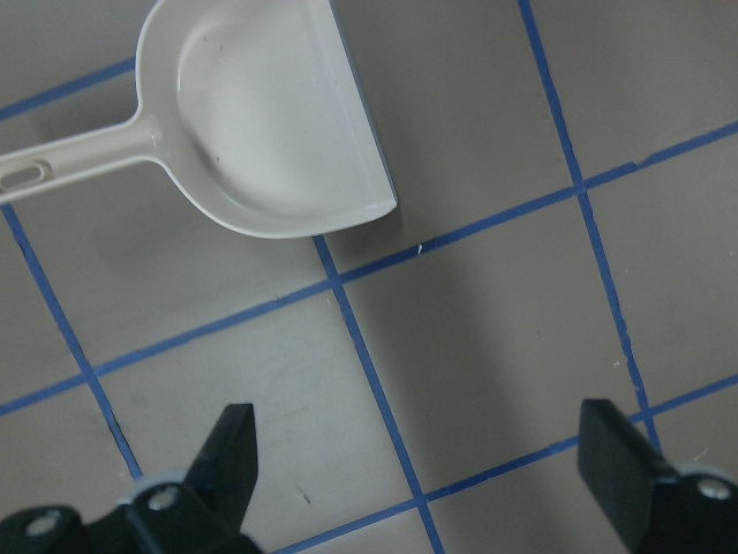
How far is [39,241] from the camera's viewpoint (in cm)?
46.5

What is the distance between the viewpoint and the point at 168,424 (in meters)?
0.499

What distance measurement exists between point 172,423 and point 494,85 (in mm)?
420

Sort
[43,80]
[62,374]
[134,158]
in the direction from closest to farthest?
1. [134,158]
2. [43,80]
3. [62,374]

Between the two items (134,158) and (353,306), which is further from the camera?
(353,306)

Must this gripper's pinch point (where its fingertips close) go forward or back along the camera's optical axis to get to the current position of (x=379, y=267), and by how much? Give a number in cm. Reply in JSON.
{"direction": "forward", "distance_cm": 32.9}

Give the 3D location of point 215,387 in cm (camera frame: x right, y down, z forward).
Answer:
(-15.0, 10.3, 49.6)

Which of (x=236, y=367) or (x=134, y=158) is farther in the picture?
(x=236, y=367)

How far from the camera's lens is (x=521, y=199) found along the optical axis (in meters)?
0.486

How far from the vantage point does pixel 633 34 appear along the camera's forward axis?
470 millimetres

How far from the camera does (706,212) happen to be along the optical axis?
0.500 metres

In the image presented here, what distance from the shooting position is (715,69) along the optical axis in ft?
1.573

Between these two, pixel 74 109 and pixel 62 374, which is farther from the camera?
pixel 62 374

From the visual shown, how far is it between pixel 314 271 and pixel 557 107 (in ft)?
0.852

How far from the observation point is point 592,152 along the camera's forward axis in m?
0.483

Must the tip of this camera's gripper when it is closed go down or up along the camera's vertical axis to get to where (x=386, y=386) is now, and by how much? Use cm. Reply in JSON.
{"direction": "down", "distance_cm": 6.5}

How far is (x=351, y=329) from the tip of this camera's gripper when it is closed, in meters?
0.339

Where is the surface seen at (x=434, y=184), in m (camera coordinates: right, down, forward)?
(0.050, -0.081, 0.479)

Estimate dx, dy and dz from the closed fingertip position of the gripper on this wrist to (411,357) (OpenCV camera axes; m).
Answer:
(0.019, 0.038, 0.345)

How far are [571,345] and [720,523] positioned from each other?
447 millimetres

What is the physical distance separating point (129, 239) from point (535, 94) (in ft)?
1.236

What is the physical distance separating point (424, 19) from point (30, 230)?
383 mm

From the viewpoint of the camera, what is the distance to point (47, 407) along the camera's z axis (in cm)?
48.9

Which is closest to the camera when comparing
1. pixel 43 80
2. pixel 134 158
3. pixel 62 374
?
pixel 134 158

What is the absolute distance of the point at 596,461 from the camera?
0.133 m

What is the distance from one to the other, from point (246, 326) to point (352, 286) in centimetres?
10.3

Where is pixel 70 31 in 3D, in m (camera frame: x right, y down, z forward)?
(-0.252, -0.200, 0.440)
